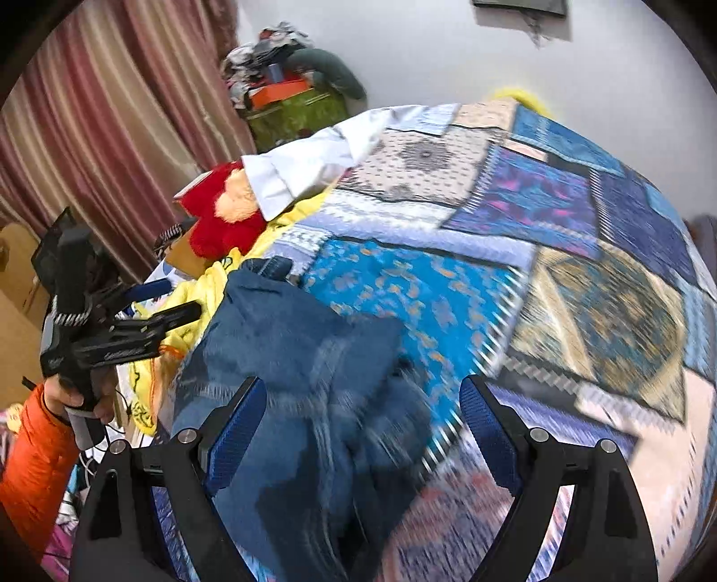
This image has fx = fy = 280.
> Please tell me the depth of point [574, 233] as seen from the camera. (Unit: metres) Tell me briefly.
About 0.246 metres from the camera.
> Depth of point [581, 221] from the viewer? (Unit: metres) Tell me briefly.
Maybe 0.259 metres.
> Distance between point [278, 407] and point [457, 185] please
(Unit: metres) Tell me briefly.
Roughly 0.417 metres in a straight line.
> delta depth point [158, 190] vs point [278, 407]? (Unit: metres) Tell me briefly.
0.974 metres farther.
